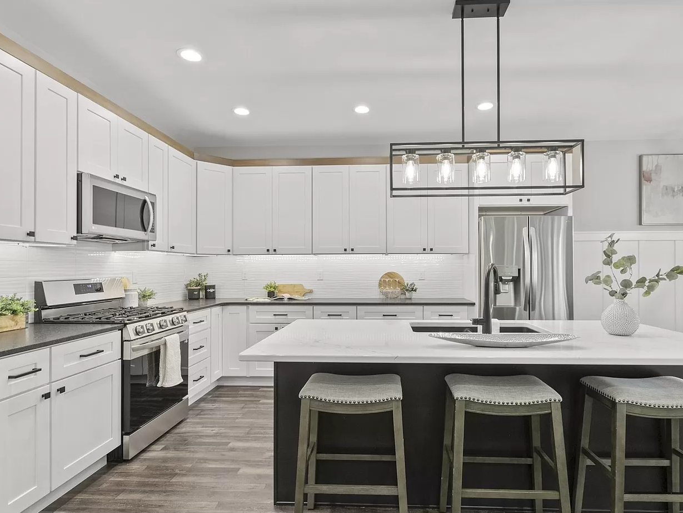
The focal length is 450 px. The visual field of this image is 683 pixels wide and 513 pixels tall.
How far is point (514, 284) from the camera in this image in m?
4.55

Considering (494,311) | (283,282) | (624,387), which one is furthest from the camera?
(283,282)

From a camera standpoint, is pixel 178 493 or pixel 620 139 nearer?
pixel 178 493

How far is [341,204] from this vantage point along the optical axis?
505 cm

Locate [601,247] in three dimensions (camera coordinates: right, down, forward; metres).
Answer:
(3.01, -0.11, 4.99)

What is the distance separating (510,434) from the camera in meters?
2.25

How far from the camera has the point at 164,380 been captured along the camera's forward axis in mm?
3348

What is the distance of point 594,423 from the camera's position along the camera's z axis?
2209mm

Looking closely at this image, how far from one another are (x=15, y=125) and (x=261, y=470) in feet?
7.91

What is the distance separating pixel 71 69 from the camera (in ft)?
11.3

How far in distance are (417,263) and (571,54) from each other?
281 cm

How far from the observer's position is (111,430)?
9.52ft

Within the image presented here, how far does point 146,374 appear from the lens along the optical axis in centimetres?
319

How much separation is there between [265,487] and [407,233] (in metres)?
3.08

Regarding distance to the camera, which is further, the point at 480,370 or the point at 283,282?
the point at 283,282

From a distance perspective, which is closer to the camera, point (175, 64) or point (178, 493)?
point (178, 493)

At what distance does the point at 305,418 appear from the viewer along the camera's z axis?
6.51 ft

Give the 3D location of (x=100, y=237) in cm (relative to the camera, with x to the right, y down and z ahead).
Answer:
(-176, -14, 340)

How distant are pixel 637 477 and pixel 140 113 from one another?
15.9 ft

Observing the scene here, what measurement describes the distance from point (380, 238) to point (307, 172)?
1.12 m

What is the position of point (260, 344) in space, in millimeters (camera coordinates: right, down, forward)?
(-397, 436, 2233)

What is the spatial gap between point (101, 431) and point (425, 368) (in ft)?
6.61

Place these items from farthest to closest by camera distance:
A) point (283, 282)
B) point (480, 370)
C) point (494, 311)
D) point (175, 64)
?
point (283, 282), point (494, 311), point (175, 64), point (480, 370)
